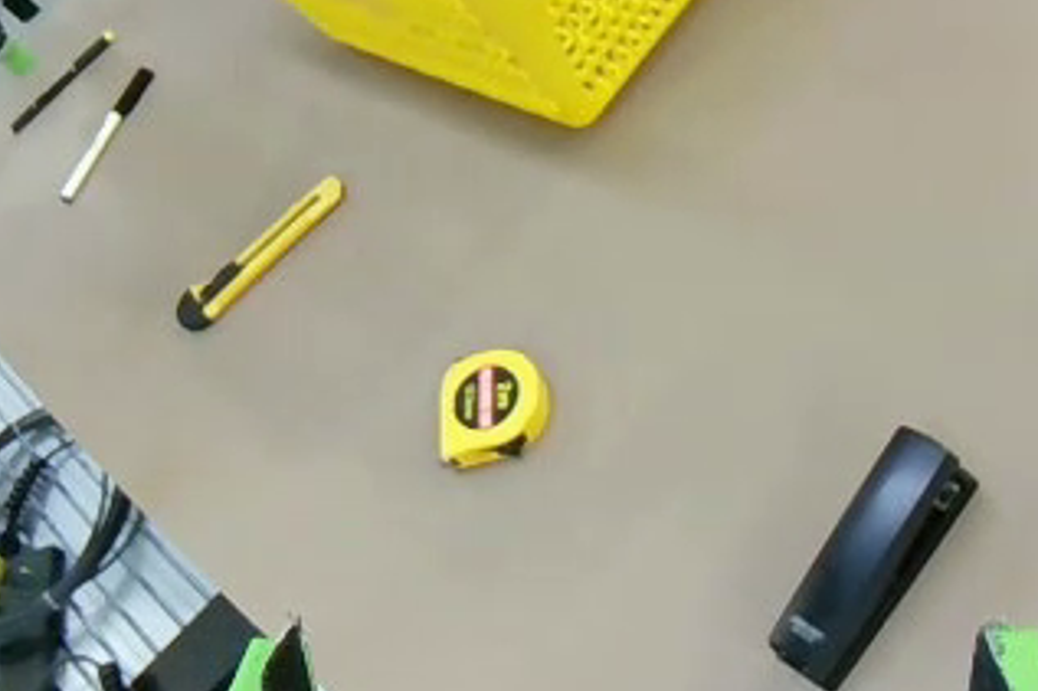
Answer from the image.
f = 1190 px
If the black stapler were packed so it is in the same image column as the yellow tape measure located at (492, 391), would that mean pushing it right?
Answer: No.
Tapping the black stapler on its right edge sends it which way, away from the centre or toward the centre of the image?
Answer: Toward the centre.
